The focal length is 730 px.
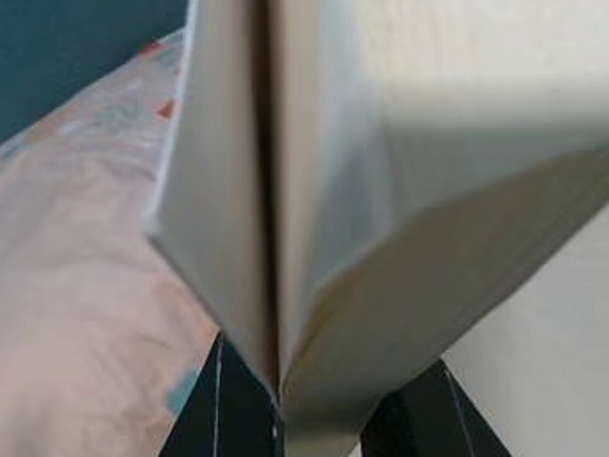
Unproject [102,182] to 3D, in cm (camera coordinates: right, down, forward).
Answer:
(-16.9, -3.8, 59.5)

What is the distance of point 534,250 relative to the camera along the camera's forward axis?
0.177 ft

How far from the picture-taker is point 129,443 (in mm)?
509

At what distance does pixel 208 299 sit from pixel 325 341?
0.011m

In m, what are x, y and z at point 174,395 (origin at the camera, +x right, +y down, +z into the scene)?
(-0.097, 0.124, 0.531)

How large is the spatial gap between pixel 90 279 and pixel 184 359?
0.094 metres

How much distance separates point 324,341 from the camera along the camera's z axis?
0.061 metres

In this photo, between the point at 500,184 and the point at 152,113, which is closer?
the point at 500,184

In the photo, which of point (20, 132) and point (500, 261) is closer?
point (500, 261)

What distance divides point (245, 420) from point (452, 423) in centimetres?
2.1

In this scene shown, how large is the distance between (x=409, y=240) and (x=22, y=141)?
738 millimetres

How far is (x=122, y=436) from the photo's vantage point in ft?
1.658

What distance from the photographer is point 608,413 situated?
0.412 meters

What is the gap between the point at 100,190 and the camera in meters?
0.591

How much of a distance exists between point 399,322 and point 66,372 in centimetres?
48.8

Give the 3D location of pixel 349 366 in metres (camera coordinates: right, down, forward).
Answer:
(0.004, 0.013, 0.068)

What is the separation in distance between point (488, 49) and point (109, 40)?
2.708ft

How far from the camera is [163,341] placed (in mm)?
529

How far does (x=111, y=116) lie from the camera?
0.672m

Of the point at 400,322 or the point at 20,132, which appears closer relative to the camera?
the point at 400,322

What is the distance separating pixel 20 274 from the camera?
560 mm
